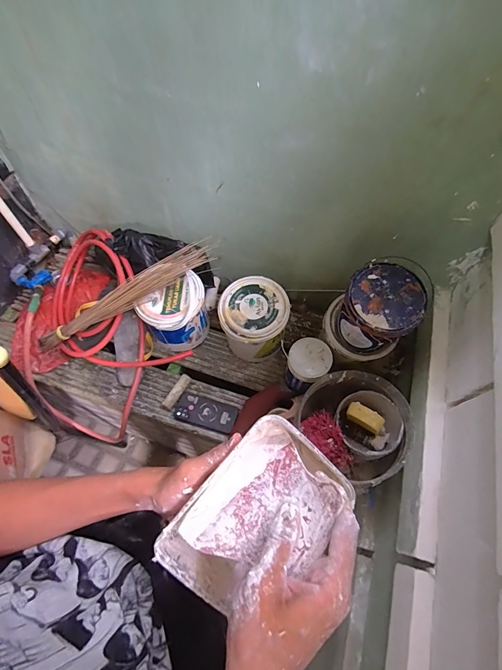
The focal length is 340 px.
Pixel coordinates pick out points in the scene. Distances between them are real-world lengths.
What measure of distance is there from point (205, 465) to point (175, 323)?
586 millimetres

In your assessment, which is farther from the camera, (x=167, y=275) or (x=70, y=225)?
(x=70, y=225)

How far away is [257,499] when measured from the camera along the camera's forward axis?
0.955 feet

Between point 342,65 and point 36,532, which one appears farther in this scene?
point 342,65

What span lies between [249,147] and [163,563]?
0.697 metres

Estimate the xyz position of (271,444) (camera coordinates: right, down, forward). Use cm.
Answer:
(1.9, 10.2, 31.8)

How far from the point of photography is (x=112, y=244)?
99.3 centimetres

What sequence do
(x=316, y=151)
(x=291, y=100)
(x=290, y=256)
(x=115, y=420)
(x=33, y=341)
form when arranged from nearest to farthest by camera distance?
(x=291, y=100)
(x=316, y=151)
(x=290, y=256)
(x=33, y=341)
(x=115, y=420)

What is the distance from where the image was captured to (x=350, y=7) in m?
0.452

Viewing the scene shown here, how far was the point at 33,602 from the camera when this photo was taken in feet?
0.990

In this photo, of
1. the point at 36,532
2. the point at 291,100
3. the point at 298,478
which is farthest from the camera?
the point at 291,100

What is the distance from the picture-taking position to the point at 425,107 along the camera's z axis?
0.528 meters

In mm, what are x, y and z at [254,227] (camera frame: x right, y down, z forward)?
(9, -272, 860)

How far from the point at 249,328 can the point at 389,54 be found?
57.3cm

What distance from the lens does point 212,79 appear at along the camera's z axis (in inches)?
23.61

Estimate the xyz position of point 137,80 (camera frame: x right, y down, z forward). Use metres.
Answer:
(-0.218, -0.491, 0.659)

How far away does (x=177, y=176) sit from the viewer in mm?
814

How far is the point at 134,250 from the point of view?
3.152 ft

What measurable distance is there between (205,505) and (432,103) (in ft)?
2.080

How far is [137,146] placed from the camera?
30.84 inches

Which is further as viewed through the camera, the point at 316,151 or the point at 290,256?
the point at 290,256

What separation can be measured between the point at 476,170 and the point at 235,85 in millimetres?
439

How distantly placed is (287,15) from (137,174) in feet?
1.643
